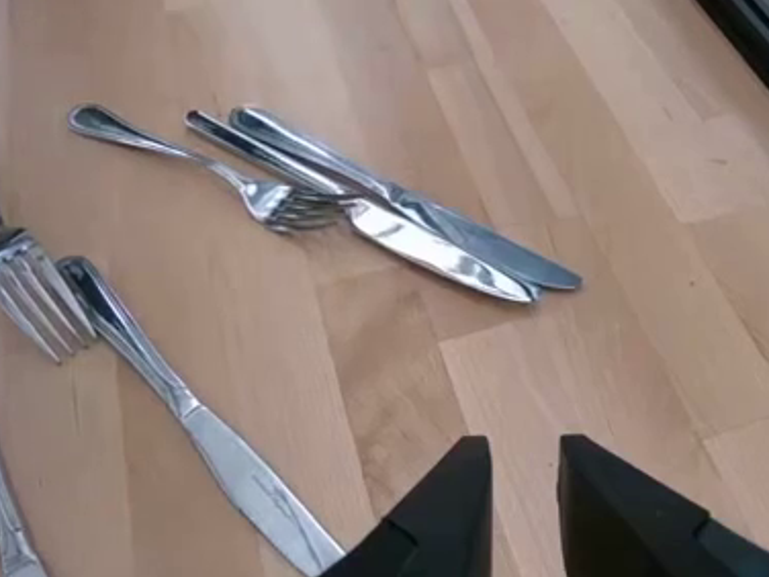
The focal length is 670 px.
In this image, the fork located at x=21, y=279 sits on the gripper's left.
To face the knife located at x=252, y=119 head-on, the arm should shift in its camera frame up.
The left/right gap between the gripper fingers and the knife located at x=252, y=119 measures 13 centimeters left.
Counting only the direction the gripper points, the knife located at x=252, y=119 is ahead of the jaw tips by 30 centimeters.
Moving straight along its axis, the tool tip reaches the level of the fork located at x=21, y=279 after 19 centimeters.
